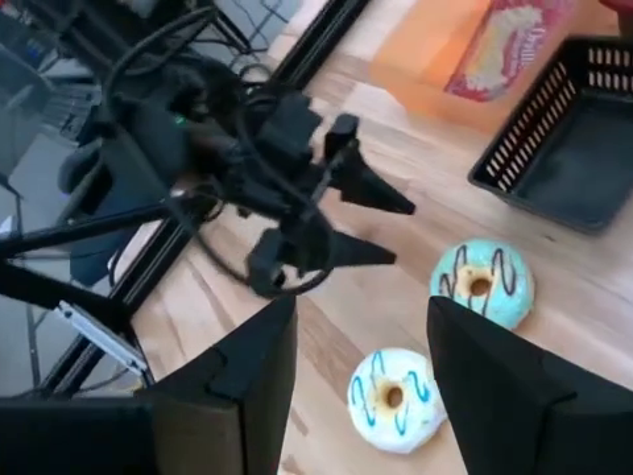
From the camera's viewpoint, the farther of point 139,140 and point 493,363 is point 139,140.
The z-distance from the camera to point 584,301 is 318 millimetres.
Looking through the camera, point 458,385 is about 85 millimetres away.
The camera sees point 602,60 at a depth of 353 millimetres.
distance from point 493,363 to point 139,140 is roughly 286 millimetres
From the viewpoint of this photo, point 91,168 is 914 millimetres away.
